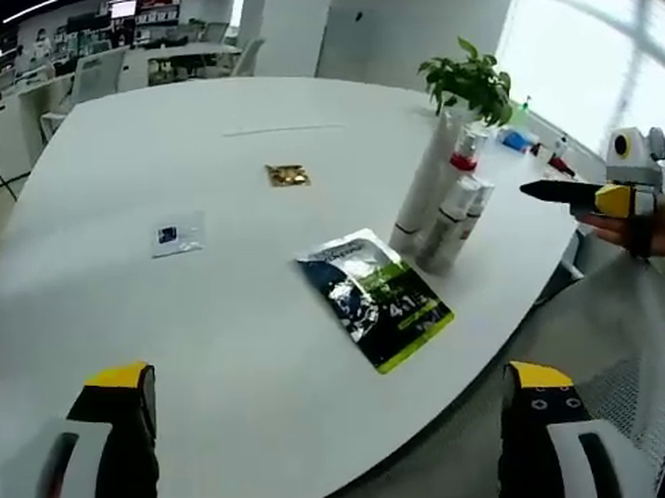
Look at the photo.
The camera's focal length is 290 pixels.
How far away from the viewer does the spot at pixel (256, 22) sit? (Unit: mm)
2161 mm.

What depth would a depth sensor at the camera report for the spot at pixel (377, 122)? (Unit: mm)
758 mm.

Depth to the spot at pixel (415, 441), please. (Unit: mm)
205 mm.

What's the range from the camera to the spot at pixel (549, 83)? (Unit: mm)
1536 mm.

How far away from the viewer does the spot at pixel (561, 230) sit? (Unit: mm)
543 mm.

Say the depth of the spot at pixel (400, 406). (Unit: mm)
214 mm.

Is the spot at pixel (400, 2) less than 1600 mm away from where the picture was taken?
Nope.

